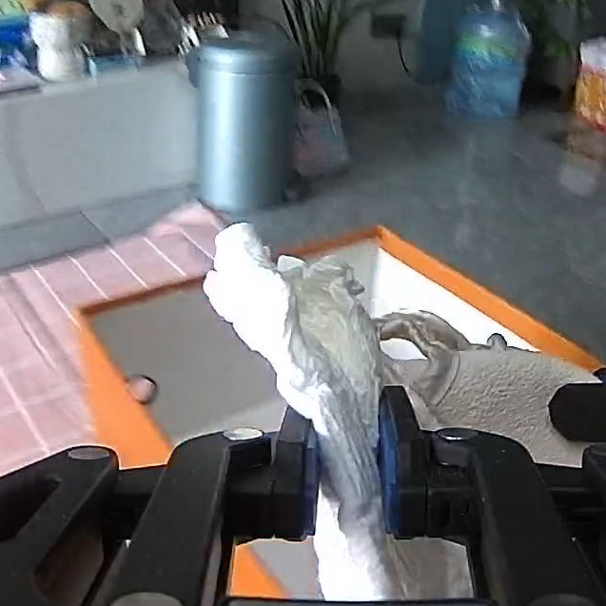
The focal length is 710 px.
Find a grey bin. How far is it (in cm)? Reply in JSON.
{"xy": [245, 74], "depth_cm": 154.0}
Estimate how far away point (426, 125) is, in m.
2.384
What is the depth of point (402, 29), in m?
2.406
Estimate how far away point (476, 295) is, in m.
0.408
